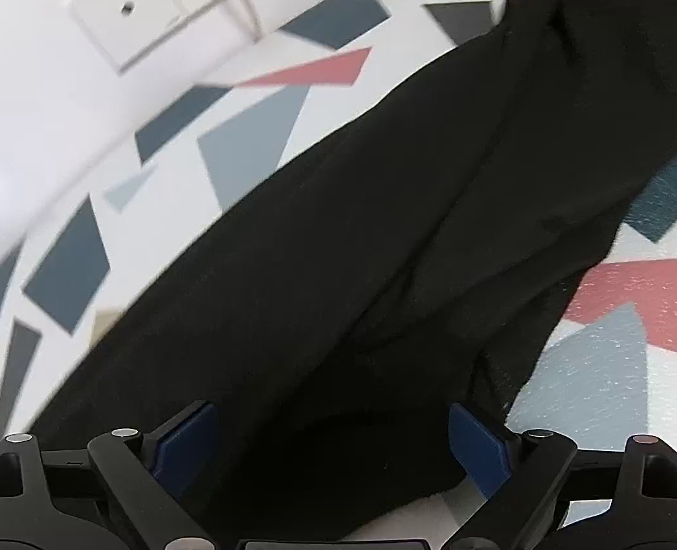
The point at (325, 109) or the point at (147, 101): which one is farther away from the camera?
point at (147, 101)

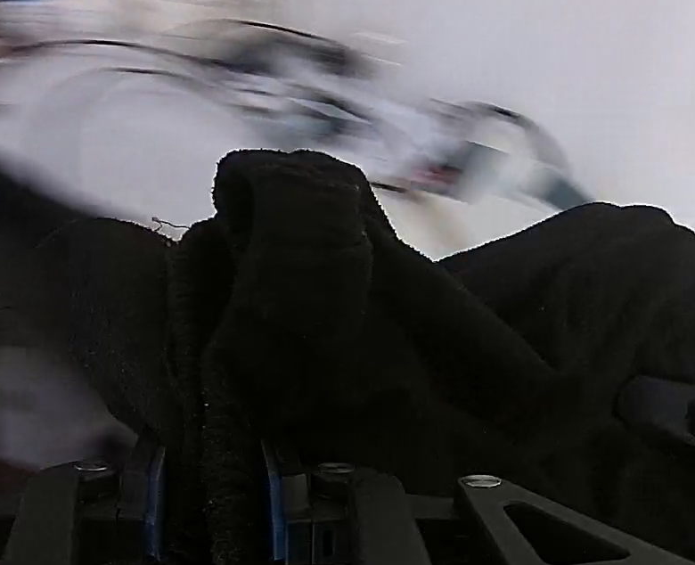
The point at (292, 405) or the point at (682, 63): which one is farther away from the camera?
point at (682, 63)

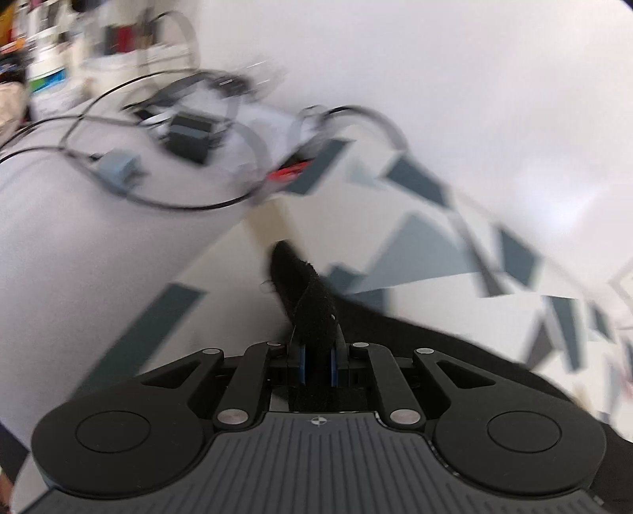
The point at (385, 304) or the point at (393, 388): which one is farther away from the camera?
point at (385, 304)

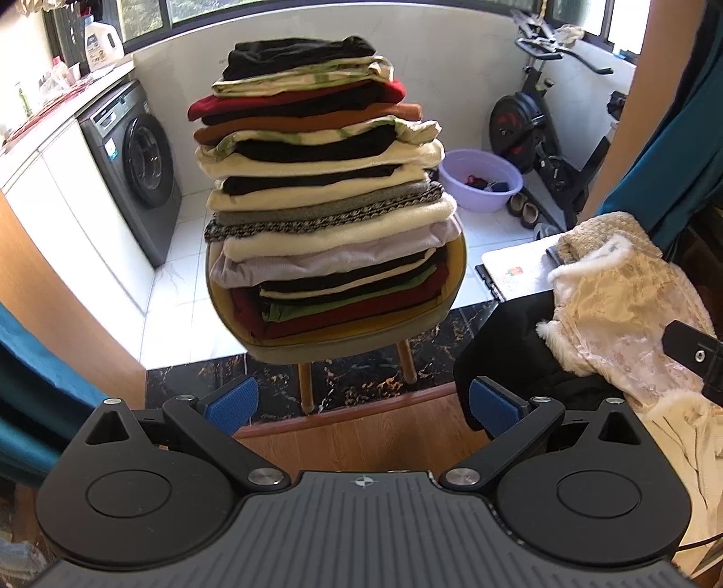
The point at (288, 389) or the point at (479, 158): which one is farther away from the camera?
point at (479, 158)

